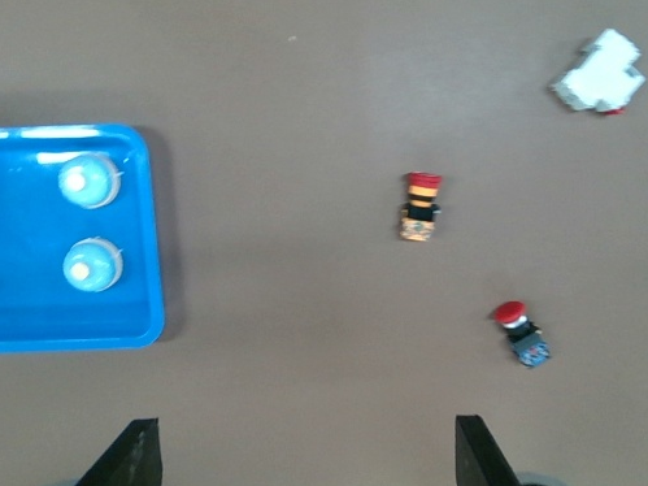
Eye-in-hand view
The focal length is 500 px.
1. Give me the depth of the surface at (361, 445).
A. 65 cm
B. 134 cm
A
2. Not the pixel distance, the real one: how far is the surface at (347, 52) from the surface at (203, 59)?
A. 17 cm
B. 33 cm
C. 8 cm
A
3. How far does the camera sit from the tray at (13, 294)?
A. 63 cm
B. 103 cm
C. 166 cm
A
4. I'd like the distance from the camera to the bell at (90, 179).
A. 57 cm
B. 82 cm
A
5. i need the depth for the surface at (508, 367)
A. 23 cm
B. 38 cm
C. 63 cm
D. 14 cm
C
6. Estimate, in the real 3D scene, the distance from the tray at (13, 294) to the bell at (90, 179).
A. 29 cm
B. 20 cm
B
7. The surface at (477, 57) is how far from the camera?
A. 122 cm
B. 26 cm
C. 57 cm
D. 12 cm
C
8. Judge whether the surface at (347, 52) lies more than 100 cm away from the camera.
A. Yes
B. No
B
